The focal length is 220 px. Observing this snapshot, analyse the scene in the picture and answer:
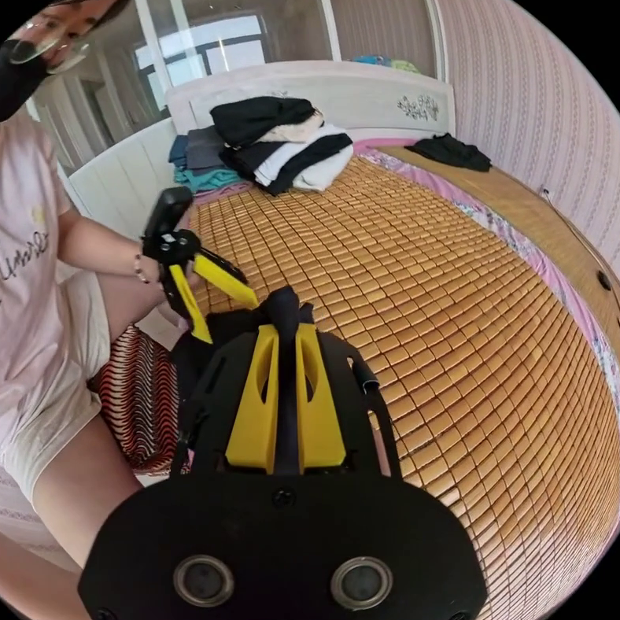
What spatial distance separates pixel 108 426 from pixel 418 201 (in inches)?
42.94

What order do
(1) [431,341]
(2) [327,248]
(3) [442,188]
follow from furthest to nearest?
(3) [442,188] > (2) [327,248] > (1) [431,341]

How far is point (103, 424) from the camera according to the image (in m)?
0.292

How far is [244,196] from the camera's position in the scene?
2.598 ft

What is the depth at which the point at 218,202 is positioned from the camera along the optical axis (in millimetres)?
791

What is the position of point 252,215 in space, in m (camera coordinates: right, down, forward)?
(-0.180, -0.310, 0.673)

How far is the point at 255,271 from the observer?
0.498 metres

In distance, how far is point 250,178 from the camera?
0.695m

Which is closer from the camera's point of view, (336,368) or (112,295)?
(336,368)

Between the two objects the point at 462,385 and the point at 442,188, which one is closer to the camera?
the point at 462,385

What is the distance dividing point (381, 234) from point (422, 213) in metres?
0.218

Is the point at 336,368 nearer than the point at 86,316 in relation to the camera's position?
Yes

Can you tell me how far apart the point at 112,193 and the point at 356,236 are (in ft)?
5.102

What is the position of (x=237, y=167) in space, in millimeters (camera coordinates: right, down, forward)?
(-244, -512, 668)

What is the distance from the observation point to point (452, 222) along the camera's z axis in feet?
1.989

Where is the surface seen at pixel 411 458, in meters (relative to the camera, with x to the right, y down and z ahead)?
(0.144, 0.197, 0.245)

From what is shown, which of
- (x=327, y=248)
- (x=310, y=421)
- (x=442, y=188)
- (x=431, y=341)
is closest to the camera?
(x=310, y=421)

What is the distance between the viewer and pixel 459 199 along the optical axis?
2.360ft

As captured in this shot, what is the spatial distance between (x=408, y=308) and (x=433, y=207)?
497mm

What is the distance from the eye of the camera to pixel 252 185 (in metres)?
0.826

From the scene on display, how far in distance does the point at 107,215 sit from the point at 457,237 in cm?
191.4

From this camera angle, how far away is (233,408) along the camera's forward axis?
6.7cm
